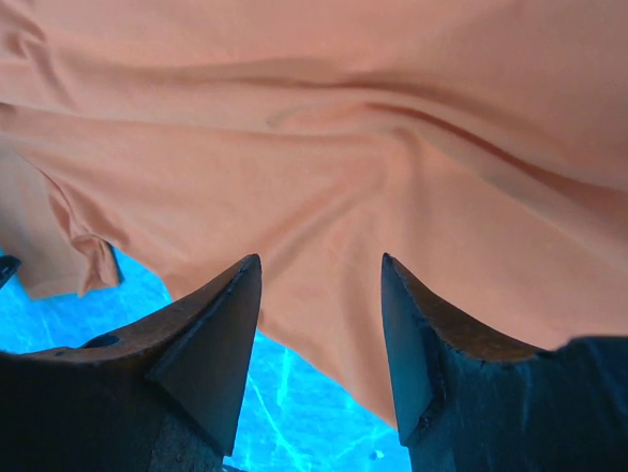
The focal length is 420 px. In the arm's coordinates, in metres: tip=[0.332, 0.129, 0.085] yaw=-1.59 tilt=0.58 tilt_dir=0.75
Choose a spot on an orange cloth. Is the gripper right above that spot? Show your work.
Orange cloth: pixel (455, 115)
Spot straight below the gripper: (386, 189)
Error right in the image ~ 0.029 m
Error up in the image ~ 0.040 m
Image right, in the arm's axes = (cos(yaw), sin(yaw)) = (cos(-1.59), sin(-1.59)) = (-0.019, -1.000)
Image up, in the arm's axes = (-sin(yaw), cos(yaw)) = (1.000, -0.019)
Move = error right * image right + error up * image up = 0.029 * (-0.019, -1.000) + 0.040 * (1.000, -0.019) = (0.039, -0.030) m
Target = tip + move = (0.332, 0.129) + (0.039, -0.030) = (0.371, 0.099) m
Distance to move = sqrt(0.039**2 + (-0.030)**2) = 0.049 m
Lined up (within 0.02 m)? 0.049 >= 0.02, so no
